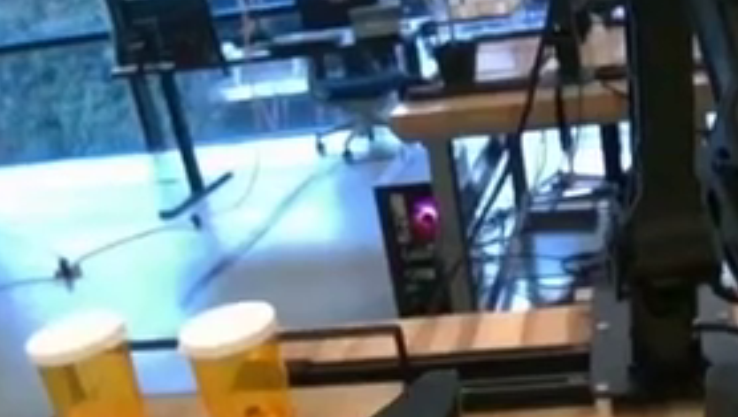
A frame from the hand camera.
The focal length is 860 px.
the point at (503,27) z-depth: 2.33 m
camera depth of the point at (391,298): 2.87 m
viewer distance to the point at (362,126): 4.62 m
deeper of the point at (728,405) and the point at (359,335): The point at (359,335)
